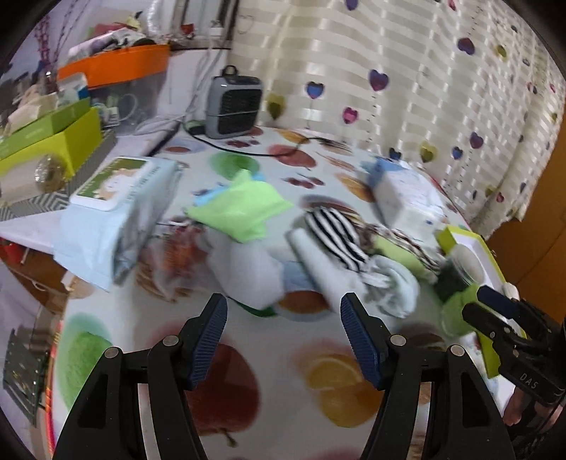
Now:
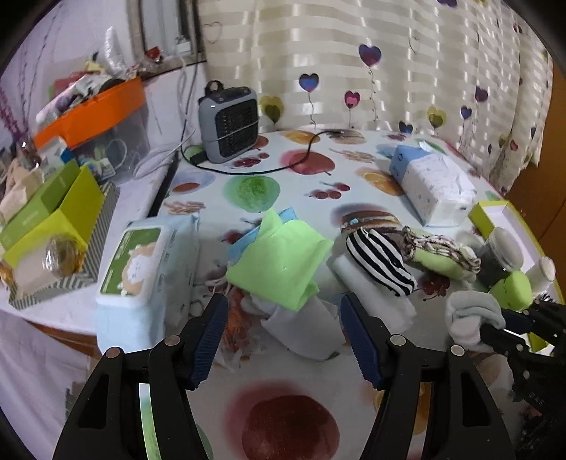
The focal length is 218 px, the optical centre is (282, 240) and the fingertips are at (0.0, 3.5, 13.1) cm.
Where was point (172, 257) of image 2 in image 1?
[148, 184]
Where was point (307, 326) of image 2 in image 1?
[248, 271]
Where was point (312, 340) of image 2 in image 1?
[248, 286]
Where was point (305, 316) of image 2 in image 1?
[248, 260]
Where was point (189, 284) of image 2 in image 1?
[153, 219]
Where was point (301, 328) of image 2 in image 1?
[242, 272]
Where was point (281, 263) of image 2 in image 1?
[240, 209]
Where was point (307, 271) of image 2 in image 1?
[260, 217]
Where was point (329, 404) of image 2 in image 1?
[254, 363]
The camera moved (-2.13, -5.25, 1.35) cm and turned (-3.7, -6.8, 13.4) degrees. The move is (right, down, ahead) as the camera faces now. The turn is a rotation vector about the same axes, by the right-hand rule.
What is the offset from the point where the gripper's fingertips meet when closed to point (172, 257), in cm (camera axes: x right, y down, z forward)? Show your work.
In image 1: (148, 184)
Lens distortion: too large to triangulate
Depth by eye ≈ 17.5 cm
Right of the camera ≈ -9.8 cm
Down from the camera ≈ 1.5 cm
Offset = (right, down, depth) − fingertips = (-9.8, 1.5, 17.5) − (0.0, 3.5, 13.1) = (-9.8, -2.0, 4.4) cm
Between the fingers? no
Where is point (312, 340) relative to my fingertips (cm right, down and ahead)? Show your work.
In image 1: (248, 286)
Lens distortion: too large to triangulate
Depth by eye ≈ 15.7 cm
Right of the camera ≈ 2.3 cm
Down from the camera ≈ 7.9 cm
Offset = (right, down, depth) − fingertips = (2.3, 7.9, 15.7) − (0.0, 3.5, 13.1) = (2.3, 4.4, 2.6) cm
Between the fingers? no
